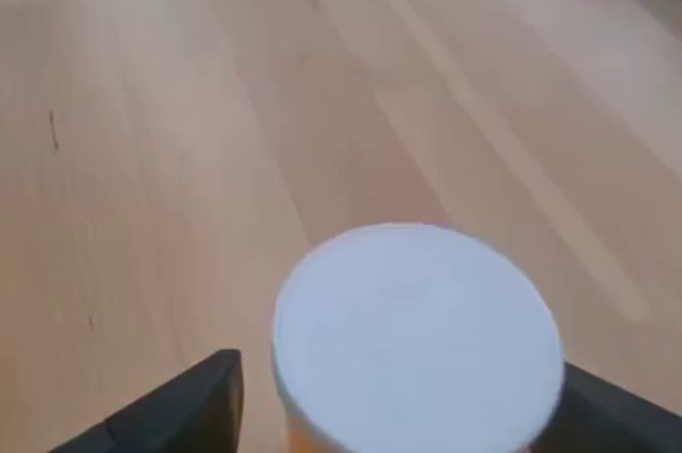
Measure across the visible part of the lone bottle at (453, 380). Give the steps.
Real size ≈ 4.1 cm
Edges: (284, 408), (562, 363)
Size in pixels = √((562 − 284)² + (408 − 363)²) = 282 px
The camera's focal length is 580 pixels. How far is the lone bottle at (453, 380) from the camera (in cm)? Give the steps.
Depth = focal length × real size / size in pixels = 580 × 4.1 / 282 = 8.4 cm
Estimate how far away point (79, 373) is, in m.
0.15
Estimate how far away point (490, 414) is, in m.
0.08
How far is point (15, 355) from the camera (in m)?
0.15
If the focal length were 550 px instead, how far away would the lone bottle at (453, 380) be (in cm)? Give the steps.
Depth = focal length × real size / size in pixels = 550 × 4.1 / 282 = 8.0 cm
